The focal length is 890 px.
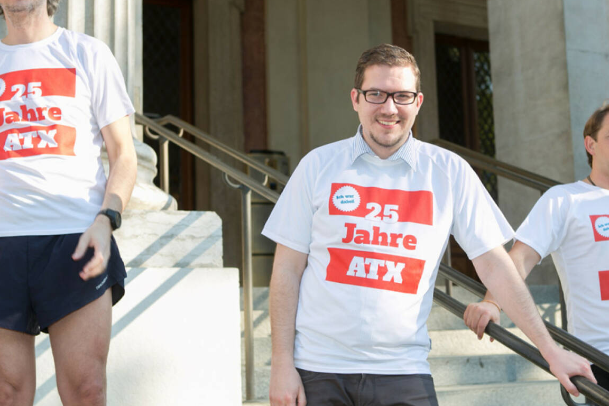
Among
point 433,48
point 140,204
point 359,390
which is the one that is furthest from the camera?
point 433,48

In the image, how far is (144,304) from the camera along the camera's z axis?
3763 millimetres

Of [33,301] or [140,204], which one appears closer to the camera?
[33,301]

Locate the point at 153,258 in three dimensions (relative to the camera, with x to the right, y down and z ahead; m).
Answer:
(-0.66, 0.24, 3.93)

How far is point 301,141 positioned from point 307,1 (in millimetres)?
1479

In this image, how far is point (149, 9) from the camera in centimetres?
944

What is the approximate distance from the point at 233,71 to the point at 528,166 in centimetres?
392

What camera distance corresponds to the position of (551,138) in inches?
246

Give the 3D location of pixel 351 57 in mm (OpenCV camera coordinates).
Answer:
(502, -1558, 9539)

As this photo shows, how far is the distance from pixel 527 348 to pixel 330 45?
7.34 metres

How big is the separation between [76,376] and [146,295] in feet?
5.16

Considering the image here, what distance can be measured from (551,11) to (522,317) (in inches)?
184

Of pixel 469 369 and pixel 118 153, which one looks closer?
pixel 118 153

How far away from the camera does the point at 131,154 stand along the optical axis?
95.1 inches

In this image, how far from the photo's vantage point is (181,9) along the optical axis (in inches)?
380

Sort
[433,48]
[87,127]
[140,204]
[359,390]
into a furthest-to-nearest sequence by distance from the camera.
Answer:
[433,48] > [140,204] > [87,127] > [359,390]

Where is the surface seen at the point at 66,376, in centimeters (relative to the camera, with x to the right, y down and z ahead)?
(-59, 43, 222)

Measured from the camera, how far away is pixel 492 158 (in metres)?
5.75

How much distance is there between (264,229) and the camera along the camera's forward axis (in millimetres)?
2165

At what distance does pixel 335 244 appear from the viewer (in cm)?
208

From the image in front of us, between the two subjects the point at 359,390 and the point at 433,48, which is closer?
the point at 359,390

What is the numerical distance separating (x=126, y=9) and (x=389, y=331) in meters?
2.92

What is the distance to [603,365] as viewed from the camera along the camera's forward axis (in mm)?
2397
